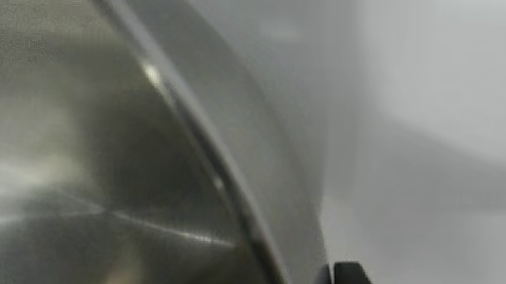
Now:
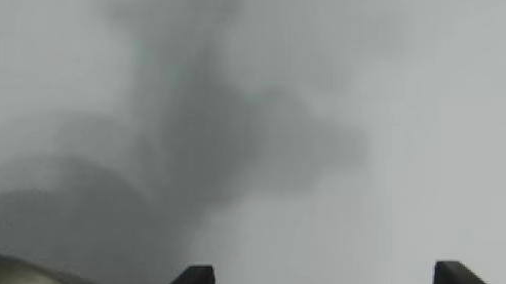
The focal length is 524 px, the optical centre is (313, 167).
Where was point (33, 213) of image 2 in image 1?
out of view
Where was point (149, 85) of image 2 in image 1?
out of view
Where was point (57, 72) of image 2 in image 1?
out of view
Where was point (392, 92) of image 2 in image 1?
out of view
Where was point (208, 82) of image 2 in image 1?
out of view
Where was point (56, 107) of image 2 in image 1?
out of view
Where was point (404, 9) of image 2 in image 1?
out of view
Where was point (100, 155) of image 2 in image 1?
out of view
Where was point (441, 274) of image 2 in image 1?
on the gripper
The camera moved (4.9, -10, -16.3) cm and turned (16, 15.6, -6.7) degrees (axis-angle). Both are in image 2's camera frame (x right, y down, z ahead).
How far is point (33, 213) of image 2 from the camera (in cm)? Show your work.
Match in image 1: out of view, so can't triangulate
Depth by eye ≈ 34.0 cm
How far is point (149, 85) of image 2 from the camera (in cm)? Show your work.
Match in image 1: out of view, so can't triangulate
Depth by eye ≈ 35.5 cm
